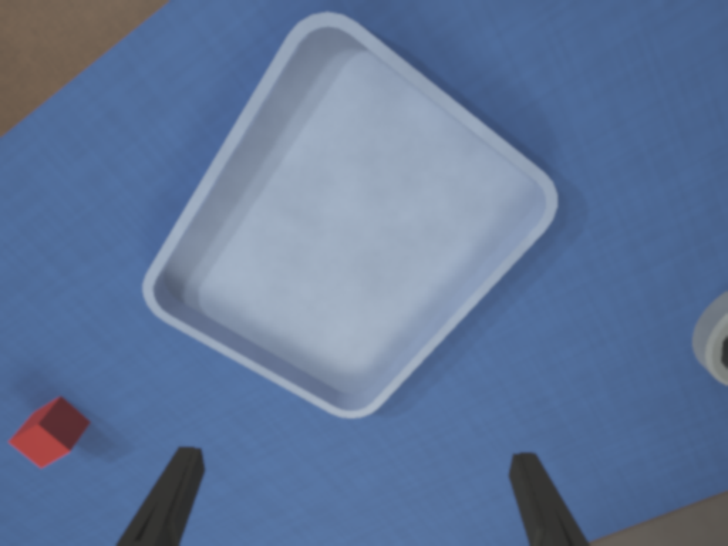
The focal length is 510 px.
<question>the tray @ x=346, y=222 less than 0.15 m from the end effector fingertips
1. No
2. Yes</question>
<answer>1.</answer>
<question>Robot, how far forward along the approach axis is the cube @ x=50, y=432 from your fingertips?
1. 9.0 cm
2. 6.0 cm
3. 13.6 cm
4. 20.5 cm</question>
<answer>4.</answer>
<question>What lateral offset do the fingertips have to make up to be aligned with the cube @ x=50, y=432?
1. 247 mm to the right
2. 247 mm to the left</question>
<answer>2.</answer>
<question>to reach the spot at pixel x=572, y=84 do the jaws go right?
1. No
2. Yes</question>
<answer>2.</answer>
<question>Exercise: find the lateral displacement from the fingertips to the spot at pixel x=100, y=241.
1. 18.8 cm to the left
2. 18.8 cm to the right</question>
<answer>1.</answer>
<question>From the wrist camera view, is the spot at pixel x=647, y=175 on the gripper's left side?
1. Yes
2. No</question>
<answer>2.</answer>
